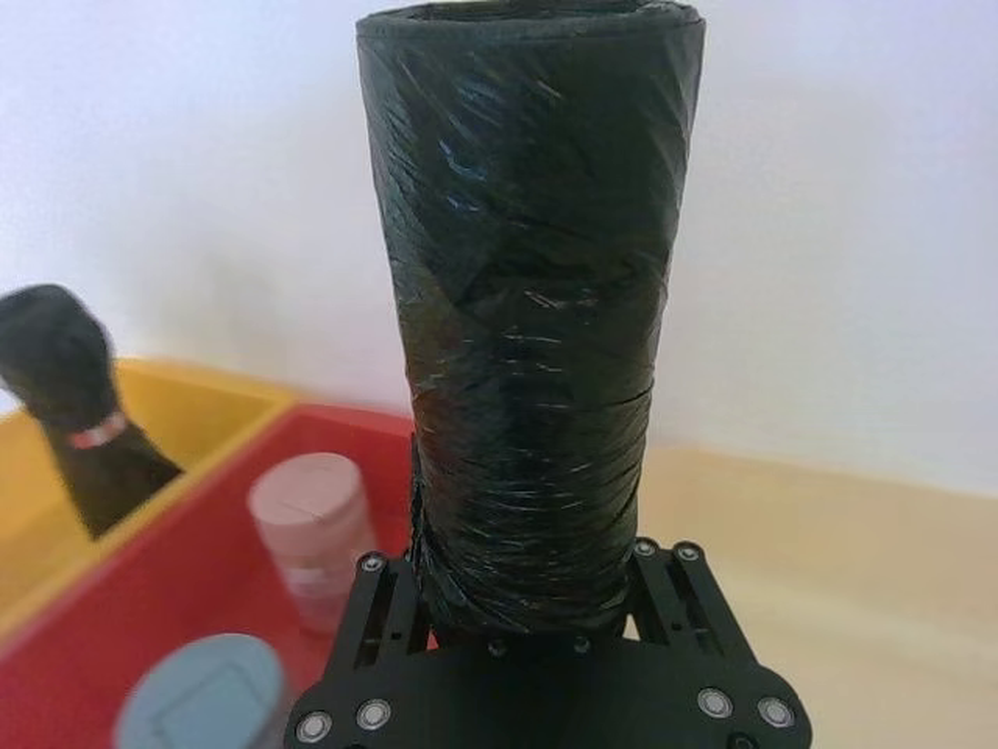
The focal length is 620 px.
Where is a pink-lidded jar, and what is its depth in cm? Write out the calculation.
Pixel: (309, 500)
Edges: (275, 563), (369, 517)
Size in the image = √((369 - 275)² + (563 - 517)²) = 105 px
Actual size ≈ 4.5 cm
Distance from the camera = focal length × actual size / size in the image = 620 × 4.5 / 105 = 26.6 cm
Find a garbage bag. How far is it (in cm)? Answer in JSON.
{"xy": [527, 124], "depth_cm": 7.2}
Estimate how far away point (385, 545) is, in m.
0.34
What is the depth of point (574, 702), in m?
0.10
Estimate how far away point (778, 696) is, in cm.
10.3
